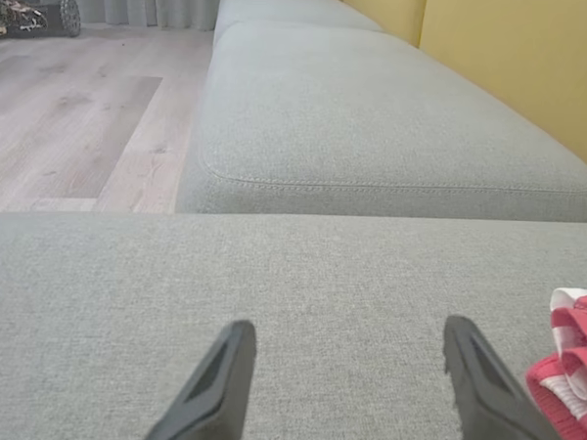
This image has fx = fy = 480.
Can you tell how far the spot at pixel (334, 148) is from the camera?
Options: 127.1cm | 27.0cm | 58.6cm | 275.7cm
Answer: 58.6cm
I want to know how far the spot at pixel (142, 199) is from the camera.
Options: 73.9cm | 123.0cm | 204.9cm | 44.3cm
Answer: 123.0cm
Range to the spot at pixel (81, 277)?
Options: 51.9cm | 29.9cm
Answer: 29.9cm
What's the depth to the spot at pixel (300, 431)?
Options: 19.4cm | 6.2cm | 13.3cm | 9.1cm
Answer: 19.4cm
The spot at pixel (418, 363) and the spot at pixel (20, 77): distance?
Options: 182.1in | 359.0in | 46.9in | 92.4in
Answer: 92.4in
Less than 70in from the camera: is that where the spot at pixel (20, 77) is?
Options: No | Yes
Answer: No
